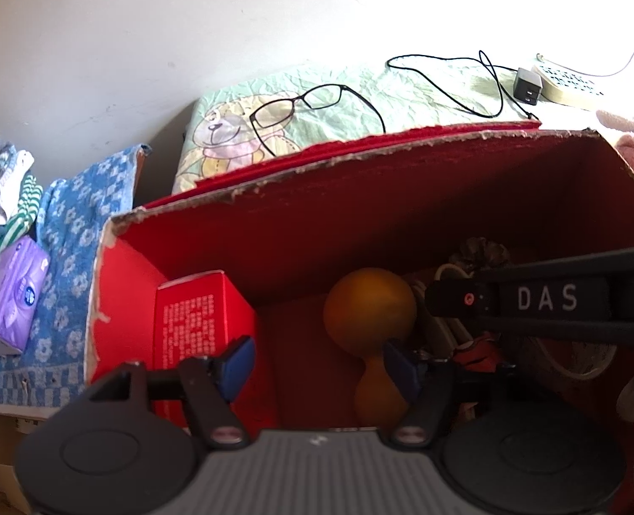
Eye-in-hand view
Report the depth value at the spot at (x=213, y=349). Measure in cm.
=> 14.1
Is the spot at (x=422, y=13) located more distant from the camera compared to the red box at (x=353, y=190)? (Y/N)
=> Y
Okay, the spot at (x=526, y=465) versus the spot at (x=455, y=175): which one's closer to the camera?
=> spot at (x=526, y=465)
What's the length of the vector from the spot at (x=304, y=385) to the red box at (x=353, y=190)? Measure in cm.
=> 13.6
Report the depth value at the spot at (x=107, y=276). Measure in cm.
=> 12.1
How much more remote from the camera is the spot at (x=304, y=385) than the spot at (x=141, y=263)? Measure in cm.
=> 4.9
